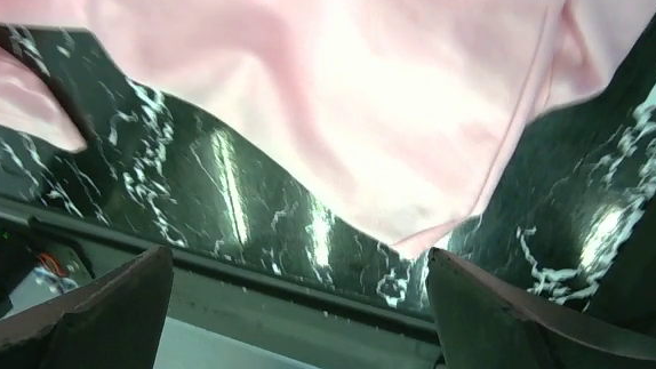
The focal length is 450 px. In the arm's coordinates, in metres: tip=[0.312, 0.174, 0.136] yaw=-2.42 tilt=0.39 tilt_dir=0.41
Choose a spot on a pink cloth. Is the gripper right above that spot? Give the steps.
Pink cloth: pixel (384, 55)
Going straight down, the gripper lands at: (378, 97)
Error right in the picture ≈ 0.002 m
Error up in the picture ≈ 0.025 m
Picture right, in the arm's axes = (cos(yaw), sin(yaw)) = (cos(-2.42), sin(-2.42)) = (-0.751, -0.661)
Picture up, in the arm's axes = (-sin(yaw), cos(yaw)) = (0.661, -0.751)
Move = error right · picture right + error up · picture up = 0.002 · (-0.751, -0.661) + 0.025 · (0.661, -0.751) = (0.015, -0.020) m
Goal = tip + move = (0.312, 0.174) + (0.015, -0.020) = (0.327, 0.154) m
Length of the move = √(0.015² + (-0.020)²) = 0.025 m
Lined up (within 0.02 m)? 0.025 ≥ 0.02, so no
